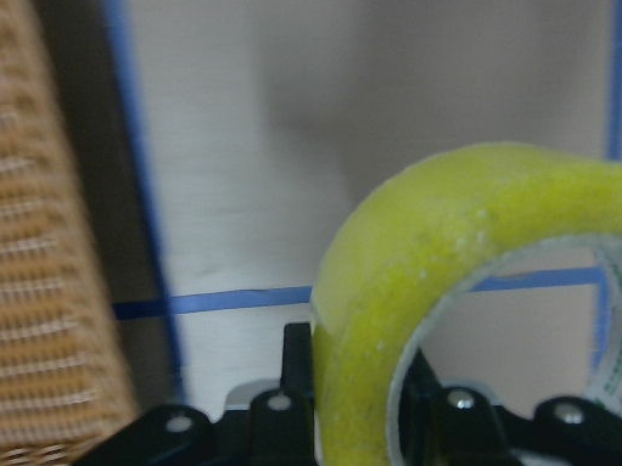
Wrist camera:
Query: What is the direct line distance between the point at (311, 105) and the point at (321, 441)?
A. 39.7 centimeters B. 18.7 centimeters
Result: B
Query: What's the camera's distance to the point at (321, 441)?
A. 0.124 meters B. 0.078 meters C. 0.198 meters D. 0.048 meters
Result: A
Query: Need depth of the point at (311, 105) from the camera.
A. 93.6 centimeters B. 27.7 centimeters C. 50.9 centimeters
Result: B
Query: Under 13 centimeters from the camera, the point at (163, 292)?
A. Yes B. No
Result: B
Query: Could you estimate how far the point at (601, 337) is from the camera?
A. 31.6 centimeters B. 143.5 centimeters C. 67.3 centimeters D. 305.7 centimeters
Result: A
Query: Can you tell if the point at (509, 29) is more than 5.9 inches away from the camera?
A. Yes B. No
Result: A
